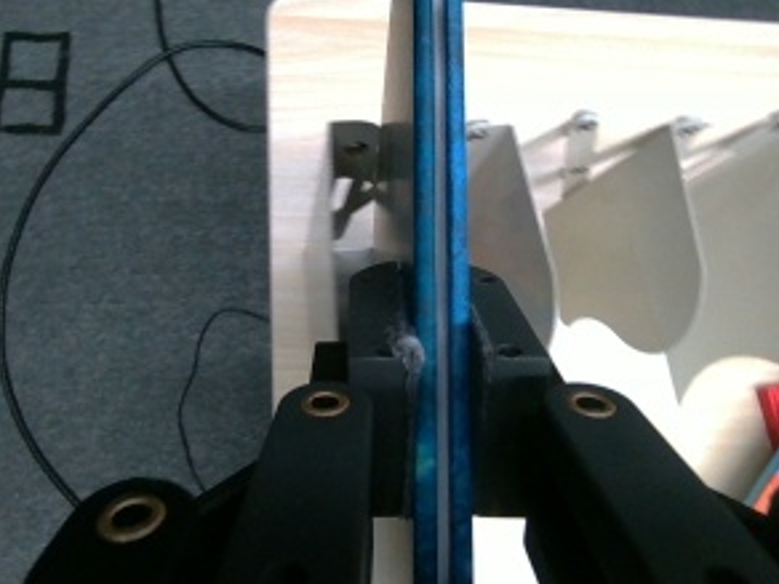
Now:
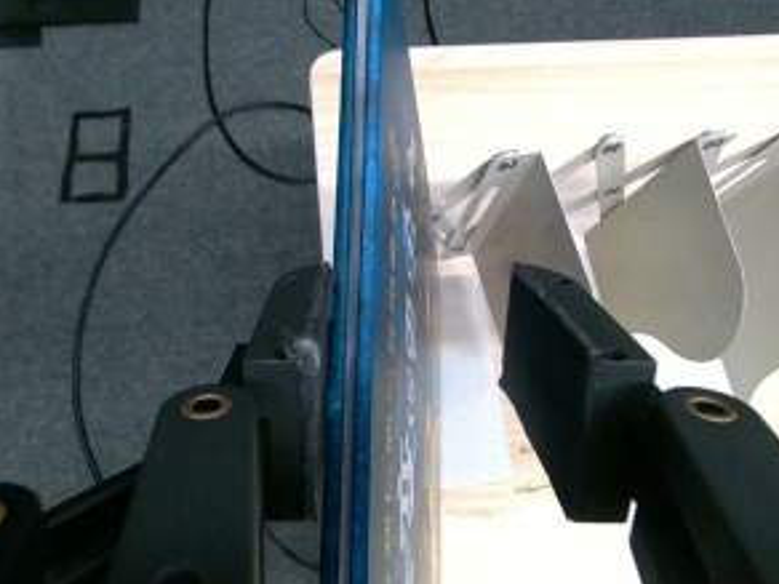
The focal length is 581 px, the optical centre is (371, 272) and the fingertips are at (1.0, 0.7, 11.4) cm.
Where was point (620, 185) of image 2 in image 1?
[587, 165]
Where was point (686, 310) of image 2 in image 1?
[640, 298]
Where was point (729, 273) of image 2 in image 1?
[687, 263]
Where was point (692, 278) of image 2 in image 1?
[651, 268]
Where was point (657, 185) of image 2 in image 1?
[625, 169]
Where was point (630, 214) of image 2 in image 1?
[594, 196]
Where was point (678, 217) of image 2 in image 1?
[643, 203]
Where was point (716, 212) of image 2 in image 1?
[682, 201]
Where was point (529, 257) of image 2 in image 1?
[489, 227]
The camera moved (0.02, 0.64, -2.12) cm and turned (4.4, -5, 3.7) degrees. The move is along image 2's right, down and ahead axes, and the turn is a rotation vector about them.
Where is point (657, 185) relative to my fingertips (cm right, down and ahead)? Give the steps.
In image 1: (625, 169)
Lens distortion: small
Without the rotation = (625, 169) rotated by (-4.4, 5, -3.7) degrees = (678, 193)
Shift in x = 678 − 657 = 21 px
Pixels from centre = 678 − 371 = 307 px
Depth = (focal length × move right − pixels from centre × move ahead) ÷ shift = (581 × 0.02 − 307 × (-2.12)) ÷ 21 = (11.62 − (-650.84)) ÷ 21 = 662.46 ÷ 21 = 31.5 cm
Right of the camera ≈ 15.7 cm
Down from the camera ≈ -4.8 cm
From the fingertips = (right, down, depth) − fingertips = (15.7, -4.8, 31.5) − (1.0, 0.7, 11.4) = (14.7, -5.5, 20.1) cm
Is that point where the fingertips would close? no
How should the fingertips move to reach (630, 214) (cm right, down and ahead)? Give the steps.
In image 1: (594, 196)
Lens distortion: small
Without the rotation = (594, 196) rotated by (-4.4, 5, -3.7) degrees = (648, 223)
Shift in x = 648 − 630 = 18 px
Pixels from centre = 648 − 371 = 277 px
Depth = (focal length × move right − pixels from centre × move ahead) ÷ shift = (581 × 0.02 − 277 × (-2.12)) ÷ 18 = (11.62 − (-587.24)) ÷ 18 = 598.86 ÷ 18 = 33.3 cm
Right of the camera ≈ 15.0 cm
Down from the camera ≈ -3.3 cm
From the fingertips = (right, down, depth) − fingertips = (15.0, -3.3, 33.3) − (1.0, 0.7, 11.4) = (14.0, -4.0, 21.9) cm
Is that point where the fingertips would close? no
